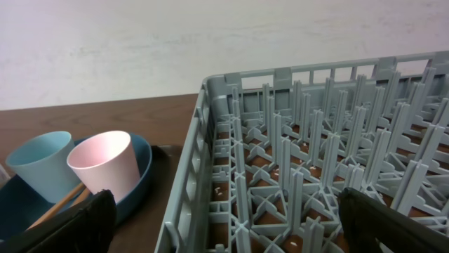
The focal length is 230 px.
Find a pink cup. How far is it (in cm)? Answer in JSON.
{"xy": [105, 169], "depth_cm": 26.0}
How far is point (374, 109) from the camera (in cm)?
35.9
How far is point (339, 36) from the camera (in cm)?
52.9
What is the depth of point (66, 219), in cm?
6.8
